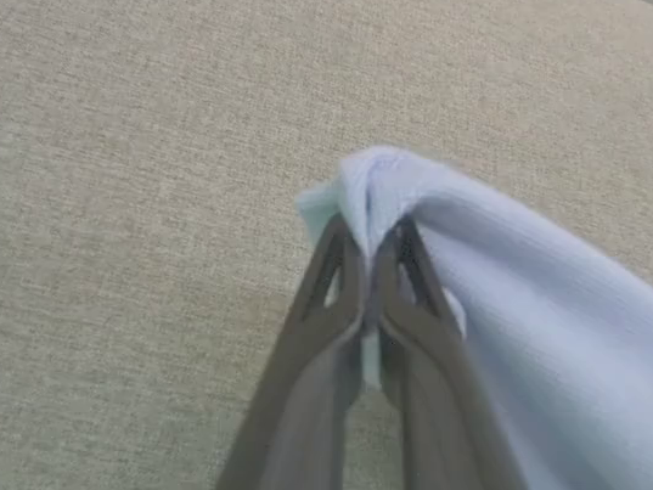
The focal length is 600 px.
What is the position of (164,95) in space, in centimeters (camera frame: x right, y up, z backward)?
(-5.8, 5.4, -20.9)

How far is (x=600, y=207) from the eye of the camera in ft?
0.80

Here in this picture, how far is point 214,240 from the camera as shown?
0.19 metres

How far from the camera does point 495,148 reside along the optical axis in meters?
0.24

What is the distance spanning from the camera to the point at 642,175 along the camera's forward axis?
0.26 meters

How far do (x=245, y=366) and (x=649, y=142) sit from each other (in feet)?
0.73

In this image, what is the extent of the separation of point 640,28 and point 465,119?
0.595 ft

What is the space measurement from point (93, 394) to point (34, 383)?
0.01 metres

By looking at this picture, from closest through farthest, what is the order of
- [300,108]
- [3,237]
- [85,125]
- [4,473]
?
[4,473] < [3,237] < [85,125] < [300,108]

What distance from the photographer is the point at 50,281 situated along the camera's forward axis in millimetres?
172

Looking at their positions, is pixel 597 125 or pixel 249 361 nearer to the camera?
pixel 249 361

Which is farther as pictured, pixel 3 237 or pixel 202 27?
pixel 202 27

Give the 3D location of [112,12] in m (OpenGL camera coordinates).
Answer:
(-0.082, 0.089, -0.221)

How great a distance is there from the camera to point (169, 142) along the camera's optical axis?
201 millimetres

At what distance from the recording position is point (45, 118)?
193 mm

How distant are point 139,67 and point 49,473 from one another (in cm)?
13.4

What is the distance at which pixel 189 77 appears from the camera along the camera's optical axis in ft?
0.71

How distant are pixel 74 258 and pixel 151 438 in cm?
5.6

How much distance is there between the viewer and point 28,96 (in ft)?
0.64

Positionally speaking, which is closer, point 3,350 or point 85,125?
point 3,350

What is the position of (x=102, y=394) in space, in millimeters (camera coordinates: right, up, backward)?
(-59, -39, -164)

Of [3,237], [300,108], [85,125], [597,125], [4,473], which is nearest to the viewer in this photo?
[4,473]
